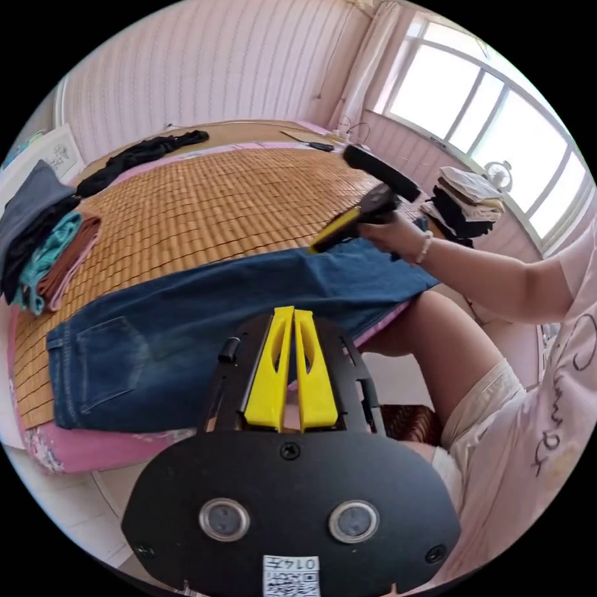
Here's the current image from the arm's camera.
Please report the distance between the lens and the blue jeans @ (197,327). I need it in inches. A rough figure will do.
Close to 11 inches.
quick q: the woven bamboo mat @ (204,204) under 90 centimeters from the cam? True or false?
True.
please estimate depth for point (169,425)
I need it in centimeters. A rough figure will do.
Roughly 20 centimeters from the viewpoint.
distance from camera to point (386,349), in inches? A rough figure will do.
About 23 inches from the camera.
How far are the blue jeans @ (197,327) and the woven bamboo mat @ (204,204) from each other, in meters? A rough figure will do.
Just about 0.40 meters.
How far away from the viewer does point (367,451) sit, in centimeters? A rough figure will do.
Depth: 4 centimeters.
